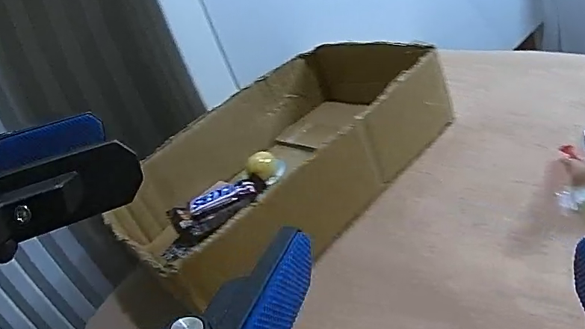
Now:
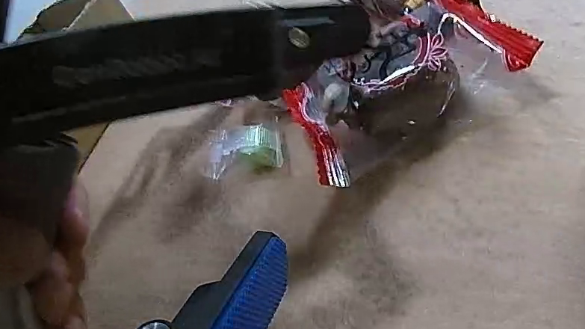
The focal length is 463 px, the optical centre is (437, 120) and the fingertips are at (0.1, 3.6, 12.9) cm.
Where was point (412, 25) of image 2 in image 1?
out of view
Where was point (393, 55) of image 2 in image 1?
out of view
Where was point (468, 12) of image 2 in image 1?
out of view
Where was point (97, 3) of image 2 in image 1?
[432, 63]
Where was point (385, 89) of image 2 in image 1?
out of view
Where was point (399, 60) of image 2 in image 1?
out of view
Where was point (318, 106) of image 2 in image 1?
out of view
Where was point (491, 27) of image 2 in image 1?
out of view
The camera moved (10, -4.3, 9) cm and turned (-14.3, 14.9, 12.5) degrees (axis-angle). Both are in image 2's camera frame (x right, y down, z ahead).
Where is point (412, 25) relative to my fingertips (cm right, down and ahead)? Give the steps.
In image 1: out of view, so can't triangulate
Estimated depth ≈ 16.3 cm
Right of the camera = (x - centre x) * depth / focal length = (412 - 437) * 16.3 / 463 = -0.9 cm
Down from the camera = (y - centre y) * depth / focal length = (25 - 120) * 16.3 / 463 = -3.3 cm
Offset = (right, down, depth) - fingertips = (-0.9, -3.3, 16.3) - (0.1, 3.6, 12.9) = (-1.0, -6.9, 3.4) cm
Between the fingers? no
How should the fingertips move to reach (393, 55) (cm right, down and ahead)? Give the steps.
In image 1: out of view, so can't triangulate
Estimated depth ≈ 15.7 cm
Right of the camera = (x - centre x) * depth / focal length = (393 - 437) * 15.7 / 463 = -1.5 cm
Down from the camera = (y - centre y) * depth / focal length = (55 - 120) * 15.7 / 463 = -2.2 cm
Offset = (right, down, depth) - fingertips = (-1.5, -2.2, 15.7) - (0.1, 3.6, 12.9) = (-1.6, -5.8, 2.8) cm
Between the fingers? no
